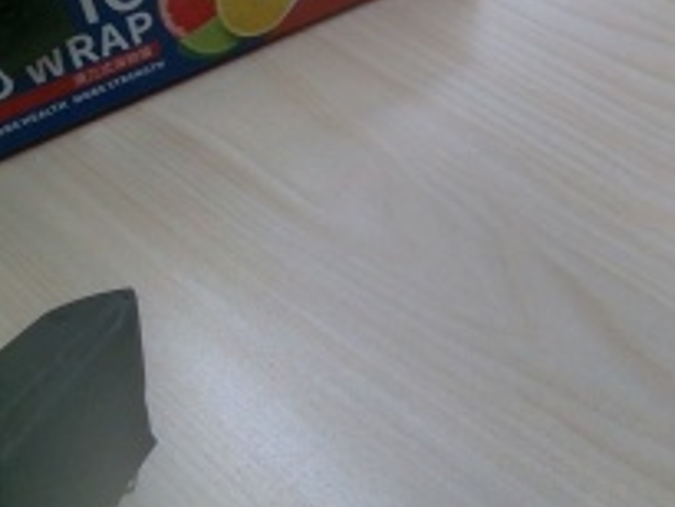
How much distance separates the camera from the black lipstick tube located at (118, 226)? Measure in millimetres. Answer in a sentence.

I can't tell, because I don't see any black lipstick tube.

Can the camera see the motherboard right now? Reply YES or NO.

NO

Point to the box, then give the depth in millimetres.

(8, 67), 201 mm

